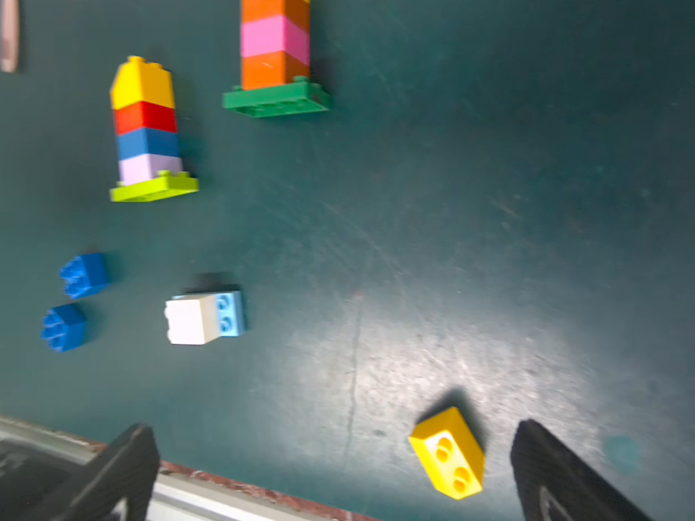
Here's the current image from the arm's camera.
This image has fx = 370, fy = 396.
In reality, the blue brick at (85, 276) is 4.0 cm wide.
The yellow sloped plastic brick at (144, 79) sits 28.8 cm from the camera.
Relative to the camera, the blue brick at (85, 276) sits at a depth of 35.1 cm.
